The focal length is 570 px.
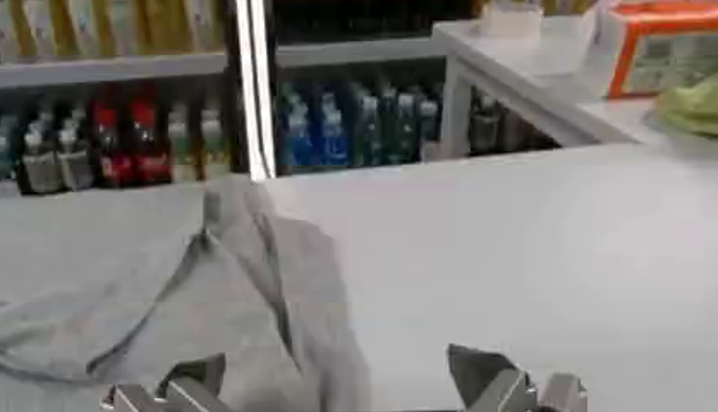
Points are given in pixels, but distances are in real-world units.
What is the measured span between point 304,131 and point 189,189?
81.4 centimetres

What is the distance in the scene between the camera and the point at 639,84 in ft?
2.203

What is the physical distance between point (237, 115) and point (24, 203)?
81.1 centimetres

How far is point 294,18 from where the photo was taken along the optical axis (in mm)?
1162

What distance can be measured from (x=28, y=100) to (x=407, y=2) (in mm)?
886

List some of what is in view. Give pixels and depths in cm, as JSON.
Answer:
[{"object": "rumpled sleeve", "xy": [258, 289], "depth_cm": 33.7}]

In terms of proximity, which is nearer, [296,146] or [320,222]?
[320,222]

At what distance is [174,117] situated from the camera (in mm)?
1214

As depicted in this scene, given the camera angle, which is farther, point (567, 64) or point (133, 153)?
point (133, 153)

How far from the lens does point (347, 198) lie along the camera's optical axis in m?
0.439

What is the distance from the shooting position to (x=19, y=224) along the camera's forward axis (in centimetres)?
39.1

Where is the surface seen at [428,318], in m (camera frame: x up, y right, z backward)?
(-0.063, 0.038, -0.316)

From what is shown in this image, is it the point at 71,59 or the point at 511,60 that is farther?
the point at 71,59

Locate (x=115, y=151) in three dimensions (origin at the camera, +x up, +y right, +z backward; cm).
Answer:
(11.2, -50.5, -115.8)

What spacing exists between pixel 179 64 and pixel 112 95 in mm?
238

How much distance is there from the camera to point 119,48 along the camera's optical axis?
108.9 centimetres

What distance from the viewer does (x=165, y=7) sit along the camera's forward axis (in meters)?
1.086

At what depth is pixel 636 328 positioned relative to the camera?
315 mm
